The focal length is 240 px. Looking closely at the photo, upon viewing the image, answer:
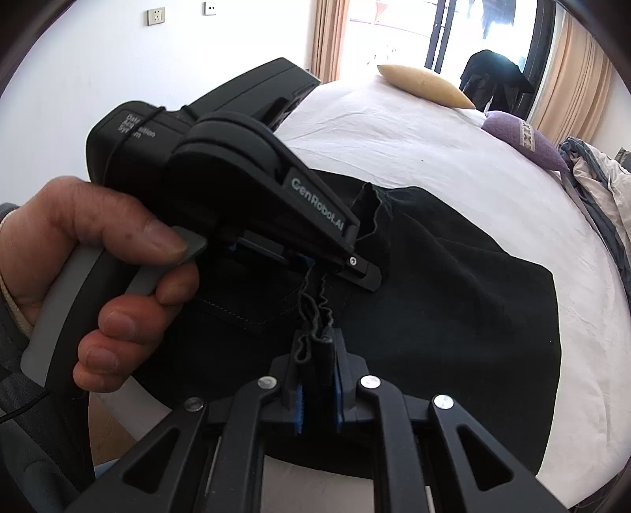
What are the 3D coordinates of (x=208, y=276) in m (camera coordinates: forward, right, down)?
(0.165, -0.078, 0.003)

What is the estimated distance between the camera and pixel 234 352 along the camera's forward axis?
138mm

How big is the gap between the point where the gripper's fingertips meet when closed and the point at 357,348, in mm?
24

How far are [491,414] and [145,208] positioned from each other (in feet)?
0.660

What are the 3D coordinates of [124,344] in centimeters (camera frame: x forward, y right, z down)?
(6.8, -7.2, 2.7)

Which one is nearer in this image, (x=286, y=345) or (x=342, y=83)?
(x=286, y=345)

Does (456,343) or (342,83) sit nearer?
(456,343)

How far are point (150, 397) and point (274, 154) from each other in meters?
0.169

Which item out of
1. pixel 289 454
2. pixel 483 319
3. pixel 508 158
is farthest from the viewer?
pixel 508 158

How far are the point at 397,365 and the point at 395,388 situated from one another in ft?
0.202

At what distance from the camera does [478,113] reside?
862 mm

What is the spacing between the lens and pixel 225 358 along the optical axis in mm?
136

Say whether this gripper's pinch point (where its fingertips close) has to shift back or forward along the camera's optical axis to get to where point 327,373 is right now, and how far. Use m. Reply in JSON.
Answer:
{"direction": "back", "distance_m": 0.045}

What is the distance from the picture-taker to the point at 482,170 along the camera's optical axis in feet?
1.253

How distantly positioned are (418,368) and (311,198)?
0.110m

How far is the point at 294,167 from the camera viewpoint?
0.072m

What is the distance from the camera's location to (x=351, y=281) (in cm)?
14.7

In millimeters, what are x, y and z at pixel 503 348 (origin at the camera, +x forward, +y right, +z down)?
(124, 129, 52)

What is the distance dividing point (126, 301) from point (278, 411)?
6.7cm

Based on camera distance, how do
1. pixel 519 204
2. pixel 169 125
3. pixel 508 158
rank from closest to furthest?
pixel 169 125
pixel 519 204
pixel 508 158

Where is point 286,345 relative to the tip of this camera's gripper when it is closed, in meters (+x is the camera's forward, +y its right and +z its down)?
(0.009, -0.018, 0.007)

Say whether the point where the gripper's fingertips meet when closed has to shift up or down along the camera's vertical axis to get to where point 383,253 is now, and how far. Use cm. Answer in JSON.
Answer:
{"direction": "up", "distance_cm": 4.9}

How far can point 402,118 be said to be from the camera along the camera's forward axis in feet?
1.528

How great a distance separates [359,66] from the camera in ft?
7.214

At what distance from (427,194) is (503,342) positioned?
0.164m

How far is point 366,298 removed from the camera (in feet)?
0.497
